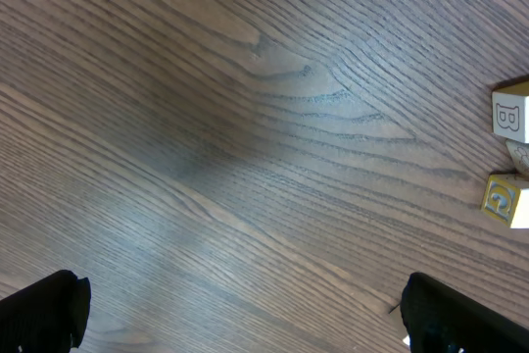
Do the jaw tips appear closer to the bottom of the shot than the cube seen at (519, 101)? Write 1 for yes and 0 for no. 1.
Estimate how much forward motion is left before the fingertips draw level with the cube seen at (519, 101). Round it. About 12 cm.
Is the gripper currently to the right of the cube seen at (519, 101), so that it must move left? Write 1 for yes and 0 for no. 0
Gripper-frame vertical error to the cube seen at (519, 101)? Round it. 3 cm up.
